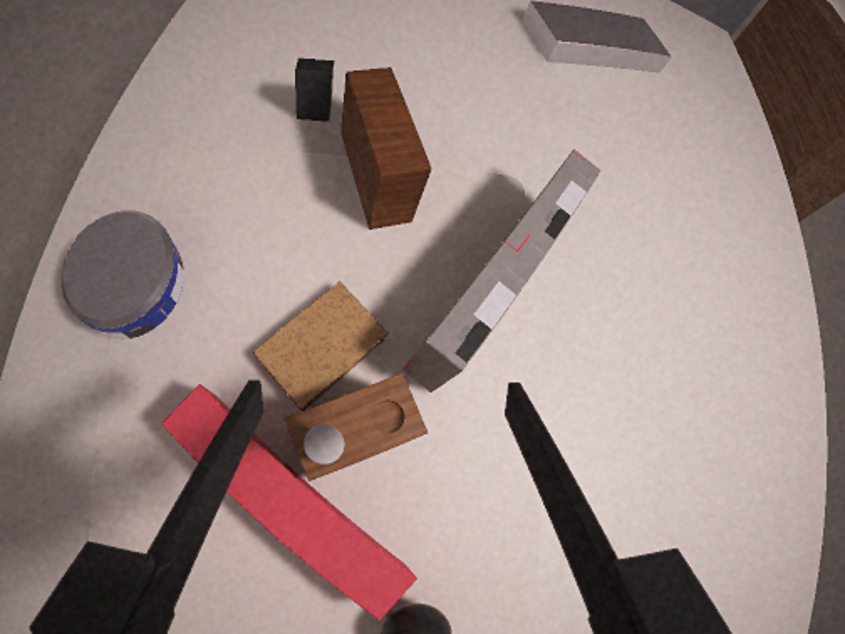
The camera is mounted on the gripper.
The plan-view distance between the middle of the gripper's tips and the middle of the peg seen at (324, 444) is 2.3 centimeters.
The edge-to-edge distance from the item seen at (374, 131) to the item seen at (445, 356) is 6.2 centimeters.
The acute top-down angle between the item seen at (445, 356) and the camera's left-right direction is 53 degrees.
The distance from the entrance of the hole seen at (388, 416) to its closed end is 0.4 centimeters.
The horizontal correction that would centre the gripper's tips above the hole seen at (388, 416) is 1.5 centimeters.
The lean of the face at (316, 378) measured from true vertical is 90 degrees.
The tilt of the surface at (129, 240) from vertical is 90 degrees.
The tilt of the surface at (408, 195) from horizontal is 90 degrees.
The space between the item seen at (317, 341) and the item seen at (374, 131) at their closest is 5.1 centimeters.
